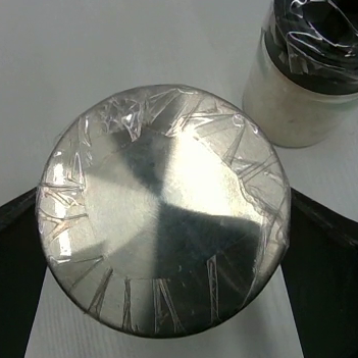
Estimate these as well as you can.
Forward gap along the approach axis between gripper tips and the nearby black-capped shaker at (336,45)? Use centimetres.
About 5.1 centimetres.
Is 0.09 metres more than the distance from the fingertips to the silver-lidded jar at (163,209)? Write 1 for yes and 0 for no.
1
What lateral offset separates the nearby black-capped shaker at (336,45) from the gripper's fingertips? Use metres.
Right 0.070 metres.
